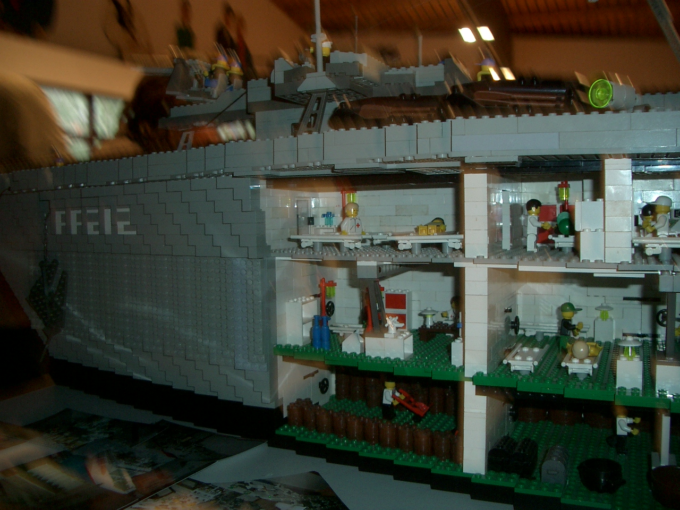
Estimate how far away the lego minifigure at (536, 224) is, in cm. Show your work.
Endpoints: (535, 199), (536, 252)
True span ~ 4.2 cm
Span in the image = sqrt((536 - 535)**2 + (252 - 199)**2) = 53 px
Focal length ~ 690 px
Depth = focal length * true span / span in the image = 690 * 4.2 / 53 = 54.7 cm
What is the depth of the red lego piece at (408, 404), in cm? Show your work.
Endpoints: (395, 392), (426, 412)
True span ~ 3.2 cm
Span in the image = sqrt((426 - 395)**2 + (412 - 392)**2) = 37 px
Depth = focal length * true span / span in the image = 690 * 3.2 / 37 = 59.7 cm
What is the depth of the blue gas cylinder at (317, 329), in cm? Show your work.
Endpoints: (316, 315), (316, 348)
True span ~ 2.8 cm
Span in the image = 348 - 315 = 33 px
Depth = focal length * true span / span in the image = 690 * 2.8 / 33 = 58.5 cm
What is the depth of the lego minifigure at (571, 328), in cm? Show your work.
Endpoints: (566, 302), (565, 348)
True span ~ 3.6 cm
Span in the image = sqrt((566 - 565)**2 + (348 - 302)**2) = 46 px
Depth = focal length * true span / span in the image = 690 * 3.6 / 46 = 54.0 cm
